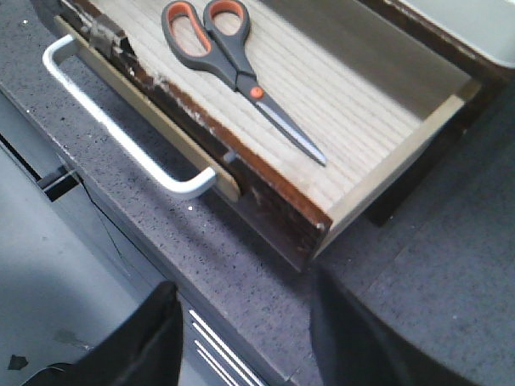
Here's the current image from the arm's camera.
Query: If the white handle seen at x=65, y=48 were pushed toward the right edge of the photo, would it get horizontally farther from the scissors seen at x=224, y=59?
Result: No.
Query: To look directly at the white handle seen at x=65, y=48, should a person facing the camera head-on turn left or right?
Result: Right.
